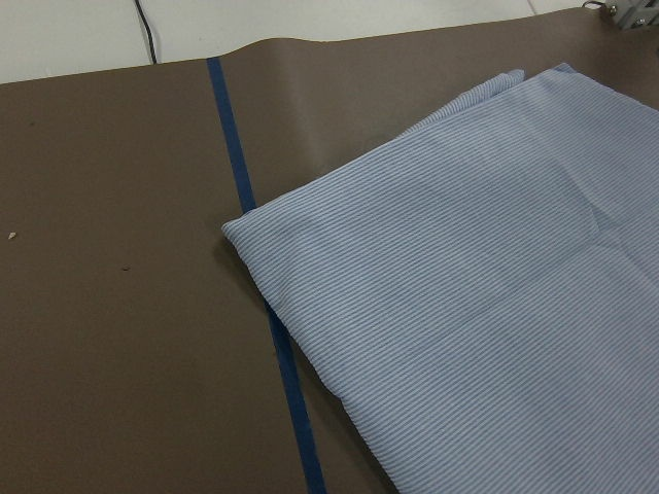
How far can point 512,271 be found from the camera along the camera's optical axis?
1.107 feet

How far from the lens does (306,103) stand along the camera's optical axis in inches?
14.64

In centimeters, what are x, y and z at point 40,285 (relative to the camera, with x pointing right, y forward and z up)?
(-18.0, 29.8, -2.2)

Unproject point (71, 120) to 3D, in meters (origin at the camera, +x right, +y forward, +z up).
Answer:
(-0.185, 0.342, 0.092)

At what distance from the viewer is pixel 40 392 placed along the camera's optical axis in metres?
0.28

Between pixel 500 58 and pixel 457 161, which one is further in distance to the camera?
pixel 500 58

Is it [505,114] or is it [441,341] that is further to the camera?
[505,114]

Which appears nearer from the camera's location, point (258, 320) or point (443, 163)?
point (258, 320)

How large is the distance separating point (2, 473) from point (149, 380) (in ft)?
0.29

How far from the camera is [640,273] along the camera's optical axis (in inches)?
13.85

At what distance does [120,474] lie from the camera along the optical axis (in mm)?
266

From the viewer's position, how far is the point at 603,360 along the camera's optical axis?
0.32 metres

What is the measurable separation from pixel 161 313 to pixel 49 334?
0.07m

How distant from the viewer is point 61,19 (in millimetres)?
504

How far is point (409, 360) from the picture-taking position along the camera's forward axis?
30.5cm

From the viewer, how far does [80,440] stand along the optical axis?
0.885ft

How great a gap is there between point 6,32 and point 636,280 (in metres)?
0.63

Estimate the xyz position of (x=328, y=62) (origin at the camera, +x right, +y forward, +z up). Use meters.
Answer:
(-0.001, 0.389, 0.152)

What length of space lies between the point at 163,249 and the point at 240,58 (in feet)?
0.55

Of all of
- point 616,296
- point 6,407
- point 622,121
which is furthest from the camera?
point 622,121

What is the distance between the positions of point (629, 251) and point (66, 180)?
0.41 metres

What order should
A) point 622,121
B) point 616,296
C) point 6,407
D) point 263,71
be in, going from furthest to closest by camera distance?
1. point 622,121
2. point 263,71
3. point 616,296
4. point 6,407

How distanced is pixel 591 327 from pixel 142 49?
49.1 cm
